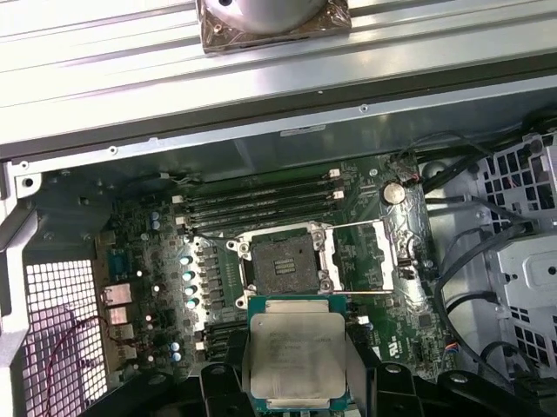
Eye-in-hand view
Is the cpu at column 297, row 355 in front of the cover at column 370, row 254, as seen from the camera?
Yes
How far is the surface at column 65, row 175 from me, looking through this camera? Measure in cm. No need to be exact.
23 cm
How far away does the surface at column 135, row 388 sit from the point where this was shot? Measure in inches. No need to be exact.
4 in
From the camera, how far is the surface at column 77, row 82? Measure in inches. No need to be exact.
15 in
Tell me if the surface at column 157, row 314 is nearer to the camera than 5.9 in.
No
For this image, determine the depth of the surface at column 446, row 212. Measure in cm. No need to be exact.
34 cm
